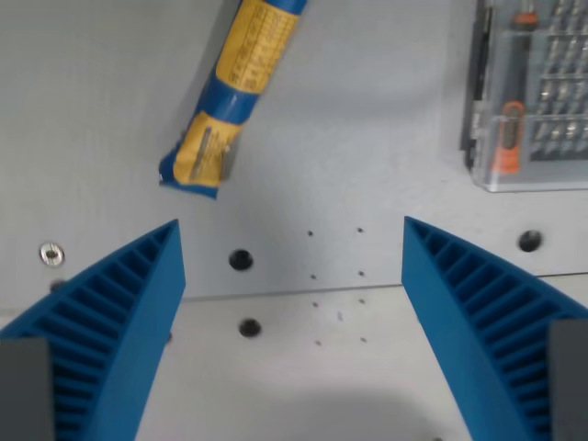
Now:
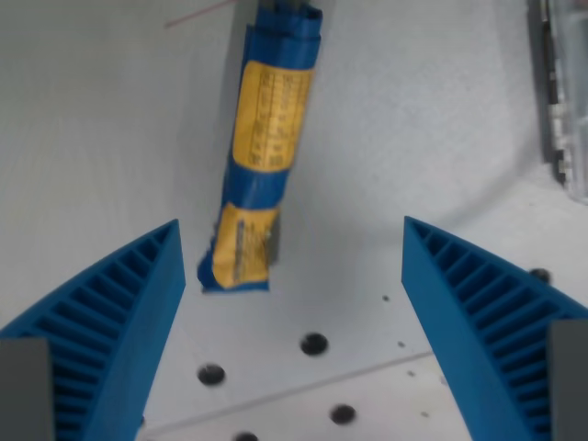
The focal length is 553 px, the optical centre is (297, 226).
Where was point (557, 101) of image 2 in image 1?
[480, 98]
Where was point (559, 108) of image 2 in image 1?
[480, 105]
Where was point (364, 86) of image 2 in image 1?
[335, 46]
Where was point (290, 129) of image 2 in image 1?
[268, 60]
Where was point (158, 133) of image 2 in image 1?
[154, 38]
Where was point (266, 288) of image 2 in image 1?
[214, 197]
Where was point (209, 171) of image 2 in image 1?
[189, 83]
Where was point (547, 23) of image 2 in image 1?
[486, 33]
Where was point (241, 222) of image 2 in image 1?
[209, 129]
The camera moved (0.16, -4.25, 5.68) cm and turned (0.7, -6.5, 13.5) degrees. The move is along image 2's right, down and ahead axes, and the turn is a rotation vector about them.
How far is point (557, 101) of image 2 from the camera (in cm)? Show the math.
Same point in image 1: (480, 98)
Lens distortion: small
Corrected for the turn = (480, 98) rotated by (-0.7, 6.5, -13.5) degrees = (515, 52)
Parallax in y = 52 − 101 = -49 px
Pixels from centre = 52 − 226 = -174 px
Depth = (focal length × move down − pixels from centre × move ahead) ÷ parallax = (553 × (-4.25) − (-174) × 5.68) ÷ (-49) = (-2350.25 − (-988.32)) ÷ (-49) = -1361.93 ÷ (-49) = 27.8 cm
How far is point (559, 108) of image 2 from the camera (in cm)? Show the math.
Same point in image 1: (480, 105)
Lens distortion: small
Corrected for the turn = (480, 105) rotated by (-0.7, 6.5, -13.5) degrees = (517, 59)
Parallax in y = 59 − 108 = -49 px
Pixels from centre = 59 − 226 = -167 px
Depth = (focal length × move down − pixels from centre × move ahead) ÷ parallax = (553 × (-4.25) − (-167) × 5.68) ÷ (-49) = (-2350.25 − (-948.56)) ÷ (-49) = -1401.69 ÷ (-49) = 28.6 cm
